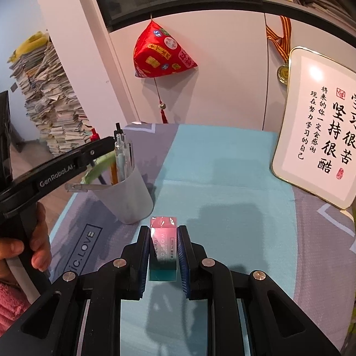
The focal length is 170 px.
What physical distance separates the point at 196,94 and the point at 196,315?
2.029ft

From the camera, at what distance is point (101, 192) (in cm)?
19.2

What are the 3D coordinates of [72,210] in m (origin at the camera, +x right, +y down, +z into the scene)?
(-0.216, 0.065, 0.294)

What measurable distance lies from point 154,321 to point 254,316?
17.9 centimetres

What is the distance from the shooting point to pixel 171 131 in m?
0.412

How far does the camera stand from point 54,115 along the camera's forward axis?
0.939 meters

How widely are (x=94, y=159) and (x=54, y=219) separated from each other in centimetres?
112.9

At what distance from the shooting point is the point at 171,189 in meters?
0.295

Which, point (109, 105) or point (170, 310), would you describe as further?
point (109, 105)

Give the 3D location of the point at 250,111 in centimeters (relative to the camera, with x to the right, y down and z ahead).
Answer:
(26.2, -23.9, 53.3)

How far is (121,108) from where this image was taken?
62.9 centimetres

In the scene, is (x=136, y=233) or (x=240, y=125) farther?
(x=240, y=125)

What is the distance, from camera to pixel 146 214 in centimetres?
26.3

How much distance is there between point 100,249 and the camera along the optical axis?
23.4 cm

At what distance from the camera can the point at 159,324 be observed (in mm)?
153

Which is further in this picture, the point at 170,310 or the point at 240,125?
the point at 240,125

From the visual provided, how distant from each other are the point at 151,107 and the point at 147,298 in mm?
667
